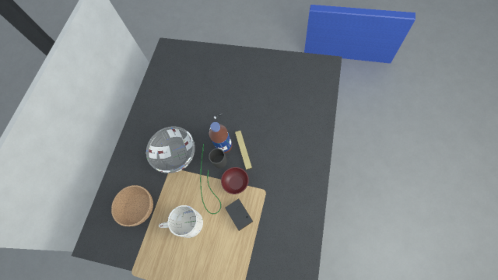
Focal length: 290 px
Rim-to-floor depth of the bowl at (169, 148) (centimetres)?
6.3
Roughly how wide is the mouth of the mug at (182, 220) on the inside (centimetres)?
8.8
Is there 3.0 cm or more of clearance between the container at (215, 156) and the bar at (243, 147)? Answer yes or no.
yes
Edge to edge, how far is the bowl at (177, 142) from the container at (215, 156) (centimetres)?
5.6
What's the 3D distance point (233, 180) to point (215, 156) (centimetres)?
11.1
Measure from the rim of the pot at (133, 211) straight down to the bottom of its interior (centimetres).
4.9
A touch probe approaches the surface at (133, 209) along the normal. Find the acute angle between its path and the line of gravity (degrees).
0
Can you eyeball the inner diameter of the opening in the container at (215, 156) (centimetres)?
5.1
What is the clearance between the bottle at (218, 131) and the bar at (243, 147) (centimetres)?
2.3
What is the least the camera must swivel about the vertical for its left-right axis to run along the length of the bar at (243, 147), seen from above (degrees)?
74
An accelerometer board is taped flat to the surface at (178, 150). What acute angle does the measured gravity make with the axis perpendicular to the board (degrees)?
0
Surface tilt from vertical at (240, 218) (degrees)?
90
